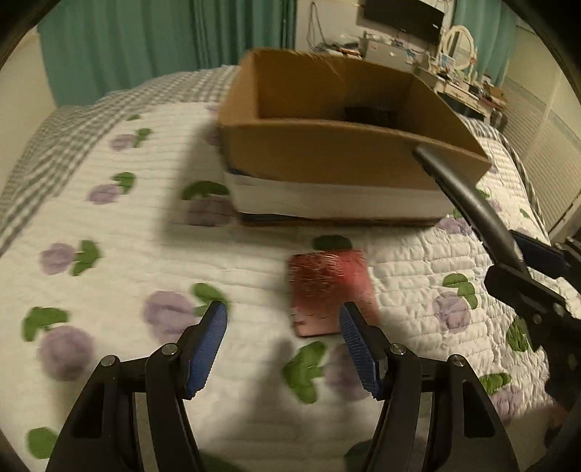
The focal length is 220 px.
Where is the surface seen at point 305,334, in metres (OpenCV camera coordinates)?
(0.017, 0.063, 0.154)

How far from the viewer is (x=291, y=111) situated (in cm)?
26.6

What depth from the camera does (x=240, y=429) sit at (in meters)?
0.11

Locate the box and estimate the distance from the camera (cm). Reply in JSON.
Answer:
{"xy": [327, 156], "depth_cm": 12.2}

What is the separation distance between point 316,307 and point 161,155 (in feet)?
0.82

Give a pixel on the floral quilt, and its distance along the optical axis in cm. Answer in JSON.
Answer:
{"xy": [119, 225], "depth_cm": 17.7}

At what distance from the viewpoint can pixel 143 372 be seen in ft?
0.20

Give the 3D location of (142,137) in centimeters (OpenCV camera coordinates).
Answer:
(-20.1, -15.9, 24.6)

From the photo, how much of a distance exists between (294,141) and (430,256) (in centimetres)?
17.2

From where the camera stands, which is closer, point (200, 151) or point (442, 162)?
point (442, 162)

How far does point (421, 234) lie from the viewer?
0.644 feet

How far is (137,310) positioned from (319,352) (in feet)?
0.47

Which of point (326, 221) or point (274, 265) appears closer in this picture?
point (274, 265)

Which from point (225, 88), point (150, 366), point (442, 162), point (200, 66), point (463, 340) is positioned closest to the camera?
point (150, 366)

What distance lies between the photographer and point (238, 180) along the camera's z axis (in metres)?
0.14

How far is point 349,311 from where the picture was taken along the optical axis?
0.347 feet

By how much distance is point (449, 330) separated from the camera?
14.9 cm

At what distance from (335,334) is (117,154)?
13.31 inches

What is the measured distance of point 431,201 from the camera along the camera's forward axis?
16.2 cm

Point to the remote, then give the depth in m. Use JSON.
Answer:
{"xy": [468, 203], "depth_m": 0.079}

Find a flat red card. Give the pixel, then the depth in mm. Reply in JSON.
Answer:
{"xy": [330, 290], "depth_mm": 173}
